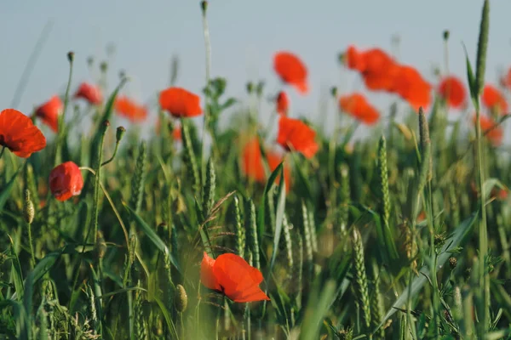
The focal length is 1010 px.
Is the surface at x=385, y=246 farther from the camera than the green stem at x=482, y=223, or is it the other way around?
surface at x=385, y=246
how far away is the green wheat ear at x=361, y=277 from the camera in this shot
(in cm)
91.6
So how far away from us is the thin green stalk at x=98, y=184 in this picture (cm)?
93.4
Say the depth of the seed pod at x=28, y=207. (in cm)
92.8
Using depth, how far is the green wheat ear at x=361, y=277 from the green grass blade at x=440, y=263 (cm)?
7.6
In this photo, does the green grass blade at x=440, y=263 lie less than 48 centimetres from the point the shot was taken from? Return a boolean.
false
